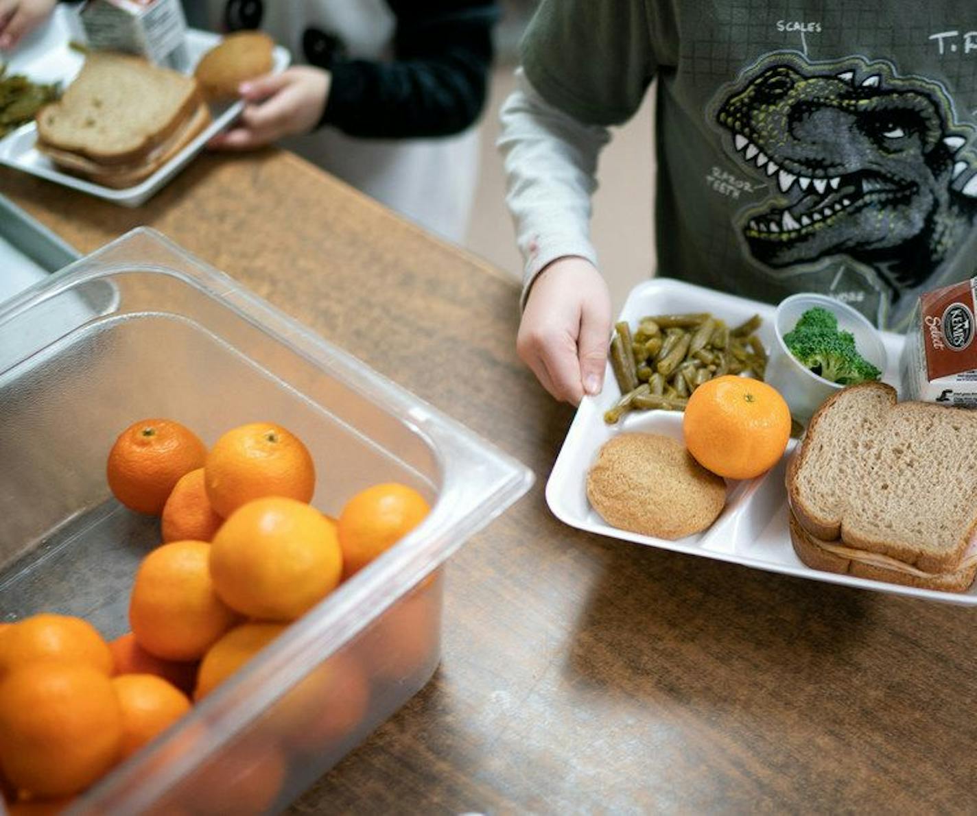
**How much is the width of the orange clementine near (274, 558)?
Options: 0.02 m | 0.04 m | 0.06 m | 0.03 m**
0.06 m

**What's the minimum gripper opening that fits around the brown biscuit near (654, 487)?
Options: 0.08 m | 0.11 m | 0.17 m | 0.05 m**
0.08 m

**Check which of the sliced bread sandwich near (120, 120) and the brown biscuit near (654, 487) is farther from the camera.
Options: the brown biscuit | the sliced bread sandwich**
the sliced bread sandwich

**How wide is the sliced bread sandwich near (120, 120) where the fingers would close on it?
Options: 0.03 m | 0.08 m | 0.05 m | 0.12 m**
0.12 m

